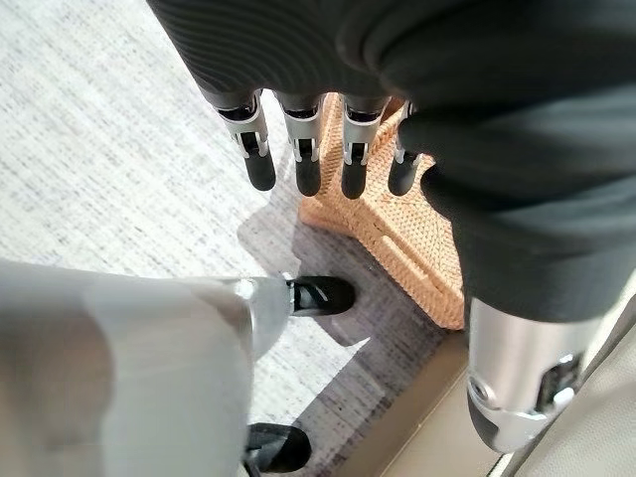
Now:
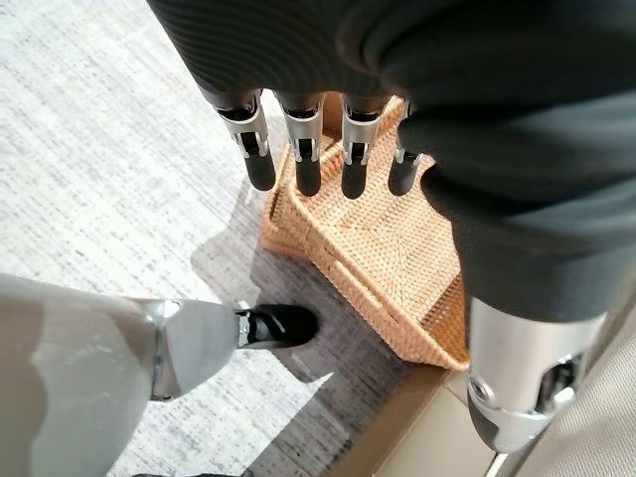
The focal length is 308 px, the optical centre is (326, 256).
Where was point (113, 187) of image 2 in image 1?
[163, 165]
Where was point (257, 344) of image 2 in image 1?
[301, 311]
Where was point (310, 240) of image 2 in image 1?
[358, 217]
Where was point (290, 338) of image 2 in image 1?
[331, 306]
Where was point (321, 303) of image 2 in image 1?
[356, 274]
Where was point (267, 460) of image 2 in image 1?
[313, 412]
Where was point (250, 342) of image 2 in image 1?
[295, 310]
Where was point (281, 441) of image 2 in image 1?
[325, 397]
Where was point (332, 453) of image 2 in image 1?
[370, 408]
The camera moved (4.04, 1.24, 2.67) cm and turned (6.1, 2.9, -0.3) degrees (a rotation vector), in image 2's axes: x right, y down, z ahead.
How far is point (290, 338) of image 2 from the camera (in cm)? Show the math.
Match in image 1: (331, 306)
Lens distortion: small
Without the rotation = (331, 306) rotated by (-6.1, -2.9, 0.3) degrees = (315, 340)
Disparity in x = 315 - 290 = 25 px
Pixels from centre = 315 - 326 = -11 px
Depth = (focal length × move right - pixels from centre × move ahead) / disparity = (308 × 4.04 - (-11) × 2.67) / 25 = (1244.32 - (-29.37)) / 25 = 1273.69 / 25 = 50.9 cm
